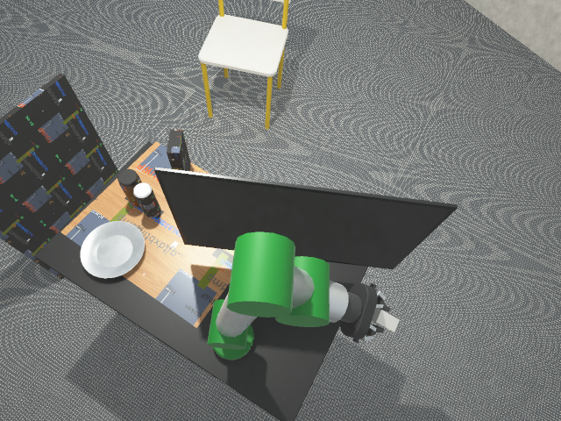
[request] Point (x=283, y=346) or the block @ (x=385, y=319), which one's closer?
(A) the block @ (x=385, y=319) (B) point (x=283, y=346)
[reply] A
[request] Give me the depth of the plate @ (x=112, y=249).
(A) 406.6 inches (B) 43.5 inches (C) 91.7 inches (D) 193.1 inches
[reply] B
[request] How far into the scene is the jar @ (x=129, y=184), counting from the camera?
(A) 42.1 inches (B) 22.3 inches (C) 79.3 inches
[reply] A
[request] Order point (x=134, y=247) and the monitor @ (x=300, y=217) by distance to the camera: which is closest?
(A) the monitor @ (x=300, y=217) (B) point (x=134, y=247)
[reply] A
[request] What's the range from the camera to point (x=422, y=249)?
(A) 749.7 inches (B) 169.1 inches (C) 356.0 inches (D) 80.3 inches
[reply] D
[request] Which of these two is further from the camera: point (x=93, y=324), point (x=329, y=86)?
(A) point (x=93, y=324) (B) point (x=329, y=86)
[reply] B
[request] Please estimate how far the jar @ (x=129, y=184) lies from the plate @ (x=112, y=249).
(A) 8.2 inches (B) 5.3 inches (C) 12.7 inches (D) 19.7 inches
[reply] A
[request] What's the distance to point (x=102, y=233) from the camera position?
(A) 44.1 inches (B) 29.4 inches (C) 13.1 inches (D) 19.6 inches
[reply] A
